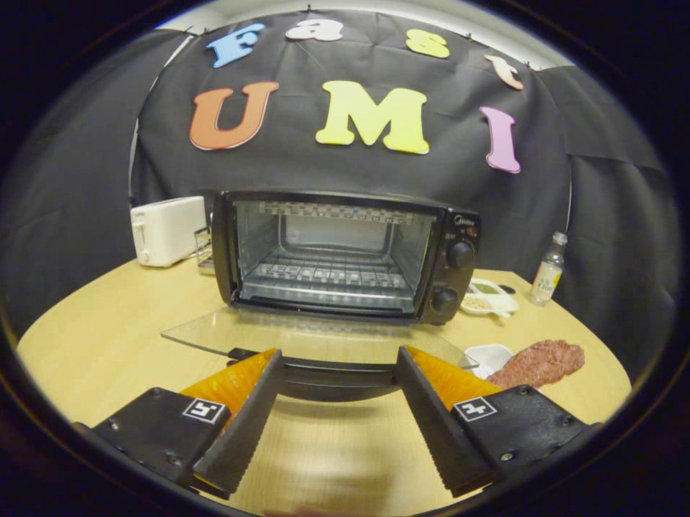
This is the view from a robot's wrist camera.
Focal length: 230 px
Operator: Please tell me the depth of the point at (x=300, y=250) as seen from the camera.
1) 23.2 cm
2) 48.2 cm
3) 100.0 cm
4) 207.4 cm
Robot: 2)
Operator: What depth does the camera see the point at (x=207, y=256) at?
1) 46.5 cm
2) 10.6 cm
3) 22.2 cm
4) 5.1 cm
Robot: 1)
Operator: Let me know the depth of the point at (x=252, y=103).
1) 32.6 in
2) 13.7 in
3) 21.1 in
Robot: 3)
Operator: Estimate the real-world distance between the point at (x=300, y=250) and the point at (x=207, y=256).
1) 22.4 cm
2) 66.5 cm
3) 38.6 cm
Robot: 1)
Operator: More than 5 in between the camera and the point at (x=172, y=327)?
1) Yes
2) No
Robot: 1)
